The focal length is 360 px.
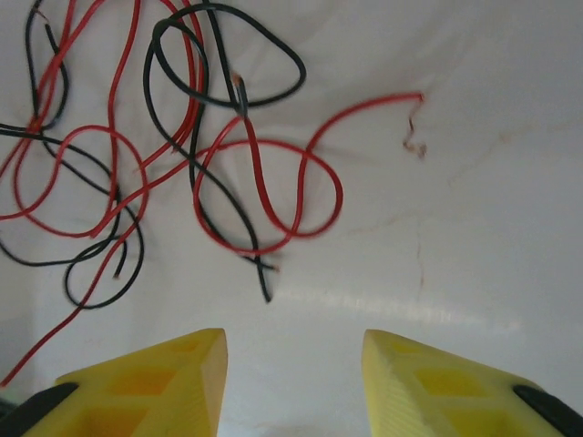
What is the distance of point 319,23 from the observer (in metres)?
0.17

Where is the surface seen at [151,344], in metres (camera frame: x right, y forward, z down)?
(-0.107, 0.276, 0.098)

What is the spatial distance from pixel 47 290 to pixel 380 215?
0.30 metres

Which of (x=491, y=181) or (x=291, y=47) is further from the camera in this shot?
(x=291, y=47)

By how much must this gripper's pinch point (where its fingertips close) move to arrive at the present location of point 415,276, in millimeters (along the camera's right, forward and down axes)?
(61, 84, -5)

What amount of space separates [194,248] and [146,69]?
11.0cm

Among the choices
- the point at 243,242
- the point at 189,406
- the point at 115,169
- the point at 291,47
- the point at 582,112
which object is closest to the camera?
the point at 189,406

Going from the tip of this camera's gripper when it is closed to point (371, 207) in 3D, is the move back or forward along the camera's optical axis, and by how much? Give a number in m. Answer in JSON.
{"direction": "forward", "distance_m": 0.085}

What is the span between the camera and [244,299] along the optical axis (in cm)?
22.4

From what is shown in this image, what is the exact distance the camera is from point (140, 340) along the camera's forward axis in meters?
0.27

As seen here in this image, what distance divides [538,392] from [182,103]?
0.676ft

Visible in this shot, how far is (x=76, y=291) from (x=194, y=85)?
205 mm

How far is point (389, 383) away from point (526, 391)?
0.02m

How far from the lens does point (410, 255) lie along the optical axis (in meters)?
0.18

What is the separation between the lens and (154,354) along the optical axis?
75 millimetres

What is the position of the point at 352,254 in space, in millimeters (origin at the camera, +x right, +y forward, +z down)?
(33, 189, 19)

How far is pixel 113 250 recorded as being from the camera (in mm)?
255

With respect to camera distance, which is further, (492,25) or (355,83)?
(355,83)

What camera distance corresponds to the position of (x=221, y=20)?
0.616 ft

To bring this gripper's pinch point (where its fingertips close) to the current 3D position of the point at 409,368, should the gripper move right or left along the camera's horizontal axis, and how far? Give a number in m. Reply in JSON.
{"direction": "right", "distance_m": 0.022}

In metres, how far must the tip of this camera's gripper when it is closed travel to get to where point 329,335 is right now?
0.12

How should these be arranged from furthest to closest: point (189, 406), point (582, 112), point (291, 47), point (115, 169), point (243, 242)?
1. point (115, 169)
2. point (243, 242)
3. point (291, 47)
4. point (582, 112)
5. point (189, 406)

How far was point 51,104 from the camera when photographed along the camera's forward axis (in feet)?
0.83

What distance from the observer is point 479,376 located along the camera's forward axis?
6.7 cm

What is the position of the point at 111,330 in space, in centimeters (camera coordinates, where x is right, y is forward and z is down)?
(-14.4, 28.7, 9.1)

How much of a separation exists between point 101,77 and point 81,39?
0.03 metres
